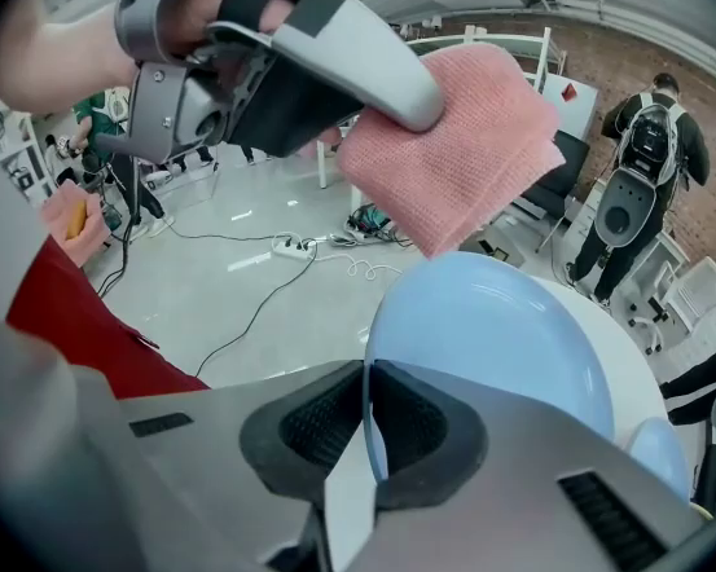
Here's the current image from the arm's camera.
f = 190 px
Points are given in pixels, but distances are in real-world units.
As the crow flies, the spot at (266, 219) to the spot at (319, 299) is ninety-four centimetres.
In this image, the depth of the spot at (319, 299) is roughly one hundred two centimetres.
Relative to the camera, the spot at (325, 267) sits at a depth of one hundred fifteen centimetres.
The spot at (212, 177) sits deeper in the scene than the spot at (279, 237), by eighty-six centimetres.
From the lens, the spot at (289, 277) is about one hundred ten centimetres away.
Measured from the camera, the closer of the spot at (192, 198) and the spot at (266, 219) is the spot at (266, 219).
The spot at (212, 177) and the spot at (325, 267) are two hundred fifty-three centimetres apart.
